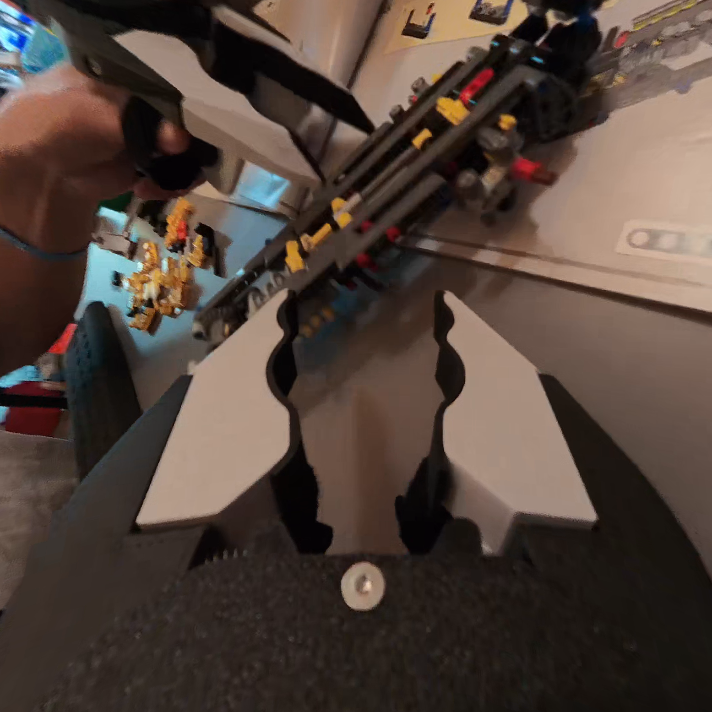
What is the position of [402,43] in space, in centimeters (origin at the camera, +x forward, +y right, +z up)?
(21.5, 2.9, 19.5)

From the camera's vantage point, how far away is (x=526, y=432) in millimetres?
76

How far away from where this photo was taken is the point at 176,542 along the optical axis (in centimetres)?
6.2

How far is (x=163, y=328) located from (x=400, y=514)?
30.9 cm

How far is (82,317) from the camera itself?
47.6cm

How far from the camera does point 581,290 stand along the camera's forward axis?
0.447 ft

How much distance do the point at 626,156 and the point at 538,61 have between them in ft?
0.162

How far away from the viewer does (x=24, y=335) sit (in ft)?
1.142

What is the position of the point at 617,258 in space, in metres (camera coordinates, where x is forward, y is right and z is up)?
(0.128, 0.095, 0.036)

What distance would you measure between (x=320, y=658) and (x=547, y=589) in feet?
0.099

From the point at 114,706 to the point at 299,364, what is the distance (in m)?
0.193

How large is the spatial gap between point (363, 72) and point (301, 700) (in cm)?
29.9

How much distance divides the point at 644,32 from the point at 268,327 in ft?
0.606

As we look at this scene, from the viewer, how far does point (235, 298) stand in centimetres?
19.8

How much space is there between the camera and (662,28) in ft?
0.421

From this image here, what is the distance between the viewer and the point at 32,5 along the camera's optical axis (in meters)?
0.149

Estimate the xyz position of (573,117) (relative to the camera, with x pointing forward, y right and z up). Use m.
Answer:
(0.138, 0.088, 0.096)

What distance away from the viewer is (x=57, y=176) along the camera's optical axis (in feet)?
0.752
